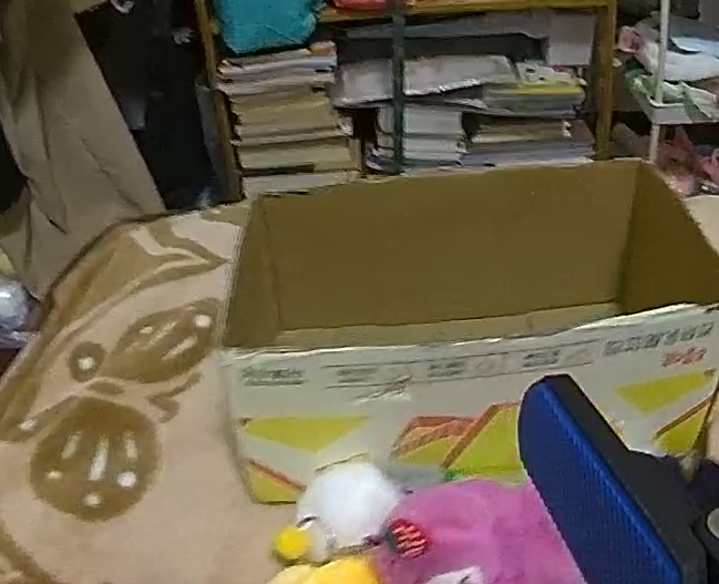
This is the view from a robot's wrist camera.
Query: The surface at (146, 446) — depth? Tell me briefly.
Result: It's about 40.7 cm away.
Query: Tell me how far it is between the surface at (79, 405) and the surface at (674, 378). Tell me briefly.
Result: The distance is about 36.3 cm.
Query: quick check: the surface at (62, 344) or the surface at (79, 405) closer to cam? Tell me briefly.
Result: Closer: the surface at (79, 405)
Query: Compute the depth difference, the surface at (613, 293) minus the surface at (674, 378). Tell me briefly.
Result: Something like 14.3 cm.
